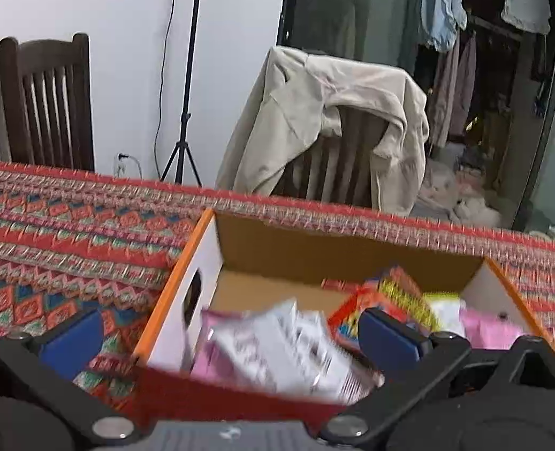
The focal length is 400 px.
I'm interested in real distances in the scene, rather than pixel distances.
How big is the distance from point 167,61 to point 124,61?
345 mm

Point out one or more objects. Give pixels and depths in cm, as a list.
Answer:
- beige jacket (321, 124): 111.9 cm

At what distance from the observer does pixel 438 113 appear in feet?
9.72

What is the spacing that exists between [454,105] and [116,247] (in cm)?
317.4

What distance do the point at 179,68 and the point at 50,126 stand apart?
2.941 ft

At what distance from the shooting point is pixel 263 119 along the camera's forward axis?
109.7 cm

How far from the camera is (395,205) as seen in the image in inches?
47.92

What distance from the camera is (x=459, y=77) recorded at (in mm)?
2849

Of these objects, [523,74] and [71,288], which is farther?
[523,74]

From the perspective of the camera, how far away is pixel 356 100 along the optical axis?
1092mm

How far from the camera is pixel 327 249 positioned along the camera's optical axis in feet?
1.39

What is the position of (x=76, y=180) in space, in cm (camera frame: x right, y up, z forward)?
(-31.8, 7.0, 57.8)

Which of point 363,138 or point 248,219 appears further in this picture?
point 363,138

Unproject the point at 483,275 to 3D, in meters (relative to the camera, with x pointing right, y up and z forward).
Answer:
(0.239, -0.058, 0.417)

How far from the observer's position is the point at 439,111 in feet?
9.65

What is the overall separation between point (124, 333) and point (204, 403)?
0.13m

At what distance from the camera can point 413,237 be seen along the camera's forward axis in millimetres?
599

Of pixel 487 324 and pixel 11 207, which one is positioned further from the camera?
pixel 11 207
